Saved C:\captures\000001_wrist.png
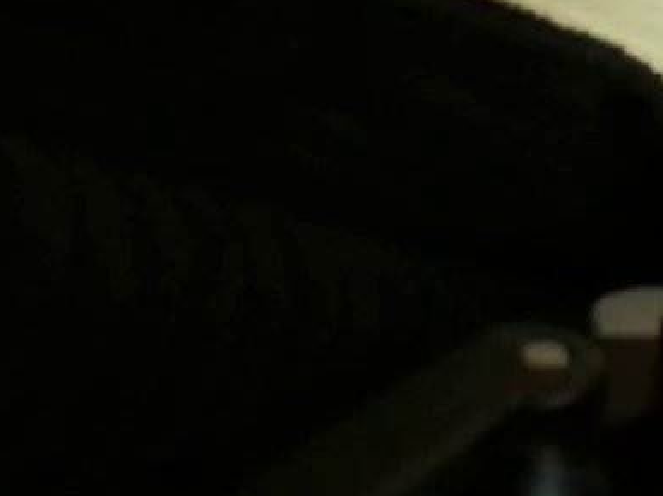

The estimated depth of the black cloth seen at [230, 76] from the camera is 177 mm.
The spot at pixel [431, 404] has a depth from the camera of 113 mm.
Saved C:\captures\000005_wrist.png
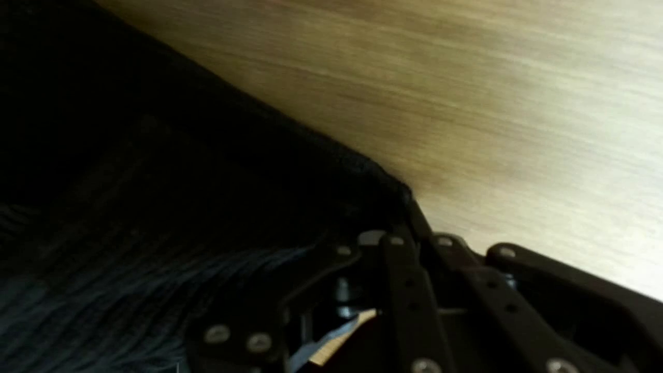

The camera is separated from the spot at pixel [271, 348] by 86 mm.
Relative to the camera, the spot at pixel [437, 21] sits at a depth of 137 mm.
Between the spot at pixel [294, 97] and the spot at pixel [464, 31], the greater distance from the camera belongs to the spot at pixel [294, 97].
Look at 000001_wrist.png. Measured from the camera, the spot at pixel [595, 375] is 118 mm away.
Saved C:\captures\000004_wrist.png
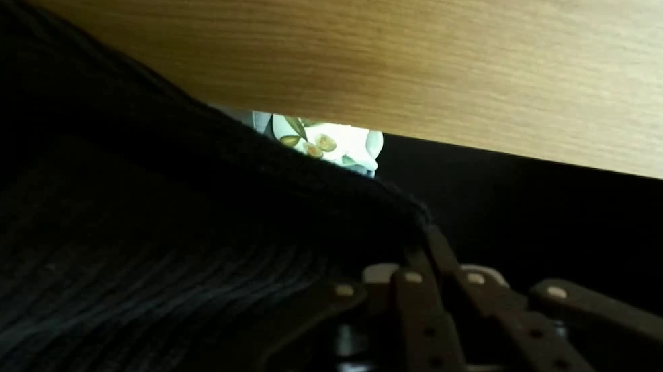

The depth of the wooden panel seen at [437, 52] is 179 mm.
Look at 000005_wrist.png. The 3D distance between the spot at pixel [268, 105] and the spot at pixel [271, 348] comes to 112 mm.
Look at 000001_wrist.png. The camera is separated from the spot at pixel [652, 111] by 164 mm.
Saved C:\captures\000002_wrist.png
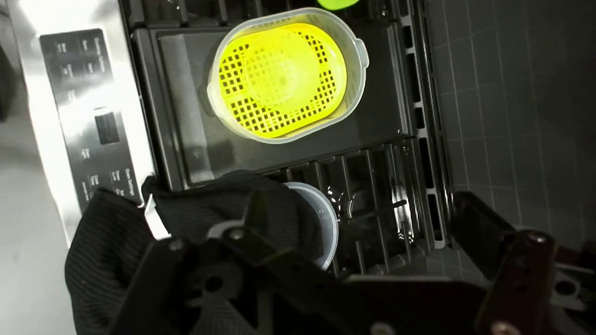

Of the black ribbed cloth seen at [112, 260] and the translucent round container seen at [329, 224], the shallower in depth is the black ribbed cloth.
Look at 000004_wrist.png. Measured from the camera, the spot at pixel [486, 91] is 185 mm away.
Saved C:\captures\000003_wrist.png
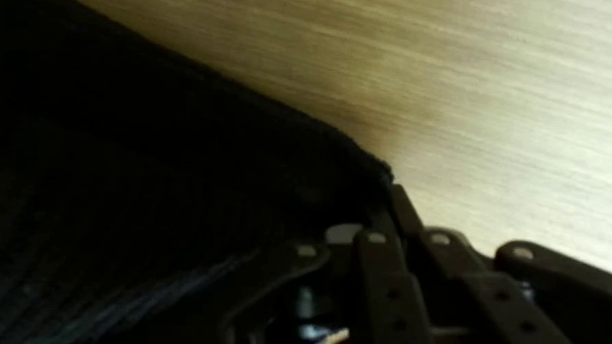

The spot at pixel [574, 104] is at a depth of 164 mm.
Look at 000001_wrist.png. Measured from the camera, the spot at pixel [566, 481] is 121 mm away.
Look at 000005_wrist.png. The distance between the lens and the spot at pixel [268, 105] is 170 mm.
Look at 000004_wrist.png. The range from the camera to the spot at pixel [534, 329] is 98 mm.
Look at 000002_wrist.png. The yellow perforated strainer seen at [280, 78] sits 541 mm from the camera.
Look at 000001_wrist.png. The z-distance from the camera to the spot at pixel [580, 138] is 169 mm.
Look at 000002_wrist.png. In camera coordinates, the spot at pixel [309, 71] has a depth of 552 mm.
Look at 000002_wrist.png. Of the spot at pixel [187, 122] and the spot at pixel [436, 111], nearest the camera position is the spot at pixel [187, 122].
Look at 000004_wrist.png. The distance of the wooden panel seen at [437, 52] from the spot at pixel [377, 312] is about 101 mm.
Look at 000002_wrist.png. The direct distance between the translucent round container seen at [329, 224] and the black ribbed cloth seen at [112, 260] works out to 309 mm.
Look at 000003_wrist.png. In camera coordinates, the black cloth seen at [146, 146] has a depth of 177 mm.
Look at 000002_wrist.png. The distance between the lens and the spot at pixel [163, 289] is 89 mm.
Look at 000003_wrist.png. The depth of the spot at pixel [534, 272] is 116 mm.
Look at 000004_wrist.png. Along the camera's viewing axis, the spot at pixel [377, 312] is 122 mm out.
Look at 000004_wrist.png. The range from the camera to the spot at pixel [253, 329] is 103 mm.
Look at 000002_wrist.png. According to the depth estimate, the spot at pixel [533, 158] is 632 mm from the camera.
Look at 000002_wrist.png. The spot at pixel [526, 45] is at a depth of 604 mm.
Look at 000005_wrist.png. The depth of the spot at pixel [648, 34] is 122 mm.
